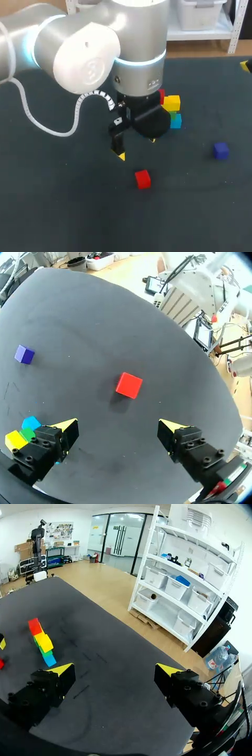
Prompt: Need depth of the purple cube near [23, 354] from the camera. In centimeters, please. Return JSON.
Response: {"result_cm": 14.0}

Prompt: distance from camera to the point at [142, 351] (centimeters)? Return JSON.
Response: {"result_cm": 19.2}

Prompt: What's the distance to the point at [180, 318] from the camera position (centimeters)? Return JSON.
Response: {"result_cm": 44.7}

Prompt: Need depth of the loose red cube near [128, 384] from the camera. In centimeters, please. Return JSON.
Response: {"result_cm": 15.7}

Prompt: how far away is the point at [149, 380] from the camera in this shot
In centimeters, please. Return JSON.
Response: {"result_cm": 19.1}

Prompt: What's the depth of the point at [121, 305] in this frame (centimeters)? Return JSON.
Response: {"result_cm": 19.3}

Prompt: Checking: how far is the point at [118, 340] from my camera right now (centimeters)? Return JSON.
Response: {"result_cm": 18.9}

